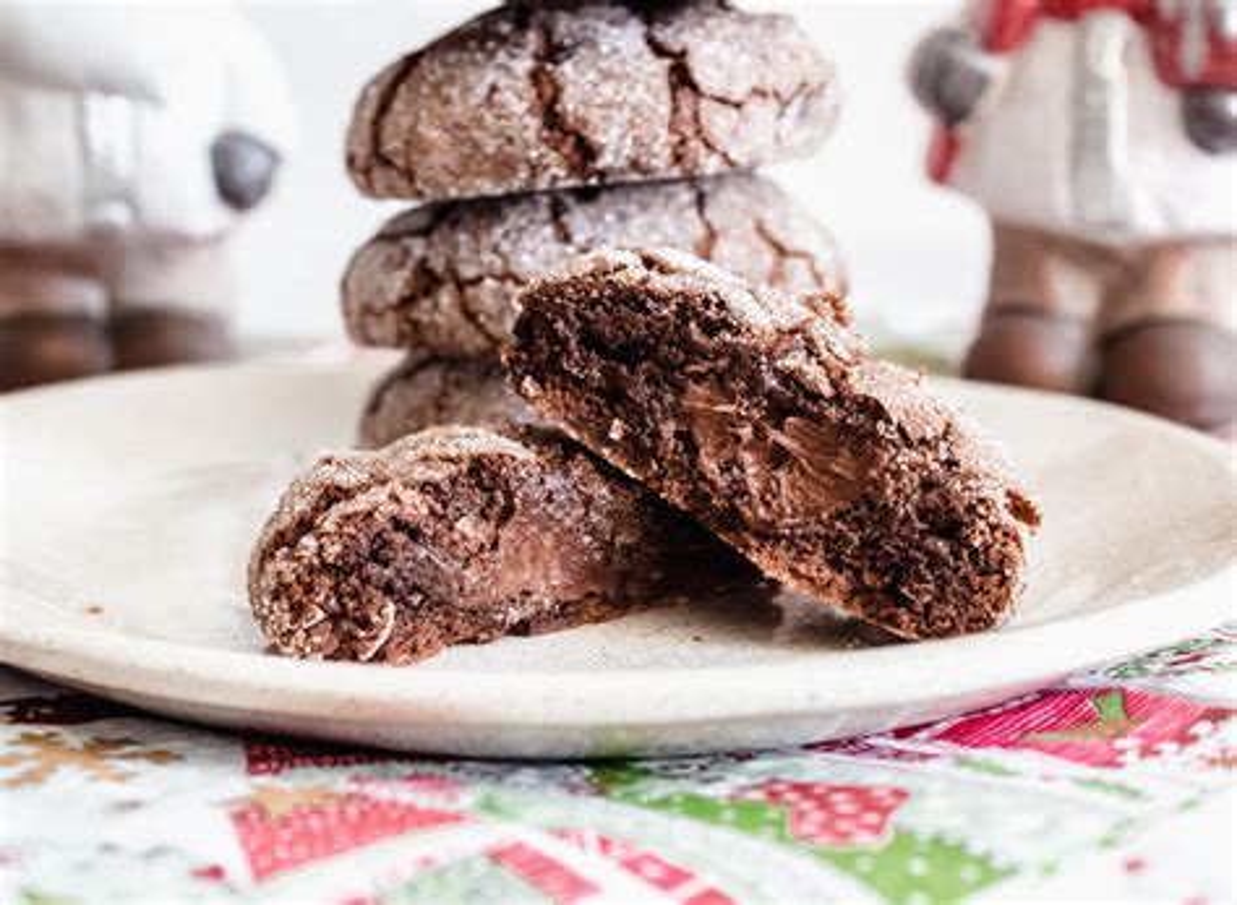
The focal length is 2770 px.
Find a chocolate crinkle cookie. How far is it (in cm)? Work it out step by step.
Location: (778, 439)
Endpoints: (528, 288), (1019, 585)
Size in pixels = sqrt((1019 - 528)^2 + (585 - 288)^2) = 574 px
Real size: about 6.7 cm
Depth = focal length * real size / size in pixels = 2770 * 6.7 / 574 = 32.3 cm
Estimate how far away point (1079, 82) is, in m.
0.436
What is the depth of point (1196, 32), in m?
0.424
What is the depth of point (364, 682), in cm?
27.9
